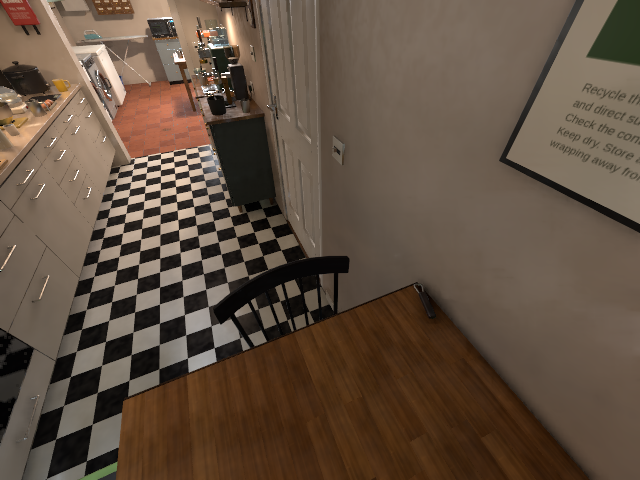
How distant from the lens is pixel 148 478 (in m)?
0.483

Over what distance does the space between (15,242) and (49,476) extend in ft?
3.677

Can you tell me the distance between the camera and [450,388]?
1.912 feet

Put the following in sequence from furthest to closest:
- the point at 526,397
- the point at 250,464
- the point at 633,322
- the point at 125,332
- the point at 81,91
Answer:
1. the point at 81,91
2. the point at 125,332
3. the point at 526,397
4. the point at 250,464
5. the point at 633,322

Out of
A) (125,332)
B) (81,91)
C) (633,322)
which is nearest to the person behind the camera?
(633,322)

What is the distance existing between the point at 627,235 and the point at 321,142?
101.9cm

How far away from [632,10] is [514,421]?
2.159ft

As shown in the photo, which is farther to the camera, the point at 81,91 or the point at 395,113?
the point at 81,91

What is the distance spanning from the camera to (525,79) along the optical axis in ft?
1.296

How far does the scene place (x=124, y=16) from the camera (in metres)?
5.454

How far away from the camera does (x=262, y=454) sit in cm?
50.6

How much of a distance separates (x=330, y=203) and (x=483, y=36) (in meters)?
0.902

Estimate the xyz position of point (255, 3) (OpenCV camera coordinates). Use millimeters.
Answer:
(-360, -1320, 1495)

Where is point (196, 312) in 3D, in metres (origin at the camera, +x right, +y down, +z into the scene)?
(-0.832, 0.488, 1.804)

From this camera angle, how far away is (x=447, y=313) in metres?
0.714

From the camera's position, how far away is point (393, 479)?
47.7cm

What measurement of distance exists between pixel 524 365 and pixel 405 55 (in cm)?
70.0

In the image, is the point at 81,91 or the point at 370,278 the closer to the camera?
the point at 370,278

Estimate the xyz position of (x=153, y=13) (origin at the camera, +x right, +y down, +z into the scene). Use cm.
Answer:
(-347.4, -472.6, 558.8)

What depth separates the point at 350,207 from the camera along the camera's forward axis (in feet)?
3.591

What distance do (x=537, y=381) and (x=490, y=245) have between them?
27.7 cm

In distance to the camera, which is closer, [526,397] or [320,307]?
[526,397]

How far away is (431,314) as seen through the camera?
2.290 feet
